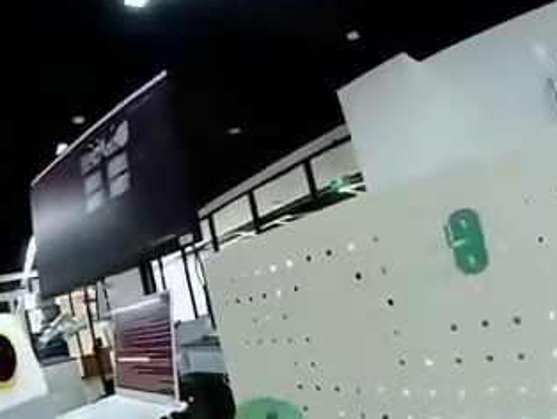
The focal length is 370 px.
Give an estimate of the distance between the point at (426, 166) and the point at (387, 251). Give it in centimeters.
Best guess: 255.4 cm.
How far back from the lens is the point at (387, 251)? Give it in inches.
Its depth is about 11.4 in.
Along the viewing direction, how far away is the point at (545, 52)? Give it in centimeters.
Roughly 159.6 cm.
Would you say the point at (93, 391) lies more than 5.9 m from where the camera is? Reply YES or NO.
NO
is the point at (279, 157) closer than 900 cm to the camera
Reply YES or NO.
YES
